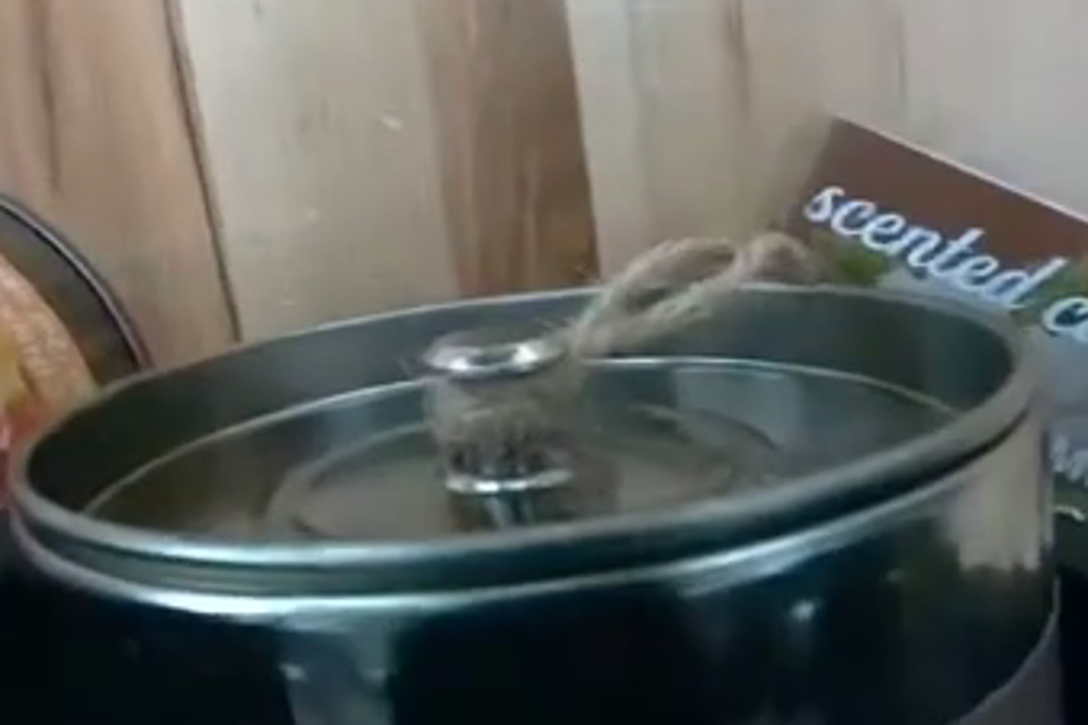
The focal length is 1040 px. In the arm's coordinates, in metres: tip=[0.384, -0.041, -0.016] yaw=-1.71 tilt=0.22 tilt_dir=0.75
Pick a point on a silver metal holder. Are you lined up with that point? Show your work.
Silver metal holder: at (550, 572)
Going straight down, the gripper lands at: (525, 534)
Error right in the image ≈ 0.006 m
Error up in the image ≈ 0.017 m (as if seen from straight overhead; perspective puts the point's pixel below the landing spot)
Image right, in the arm's axes = (cos(yaw), sin(yaw)) = (cos(-1.71), sin(-1.71)) = (-0.139, -0.990)
Image up, in the arm's axes = (-sin(yaw), cos(yaw)) = (0.990, -0.139)
Move = error right × image right + error up × image up = 0.006 × (-0.139, -0.990) + 0.017 × (0.990, -0.139) = (0.016, -0.008) m
Target = tip + move = (0.384, -0.041) + (0.016, -0.008) = (0.400, -0.049) m
Distance to move = √(0.016² + (-0.008)²) = 0.018 m
Lined up (within 0.02 m)? 0.018 < 0.02, so yes
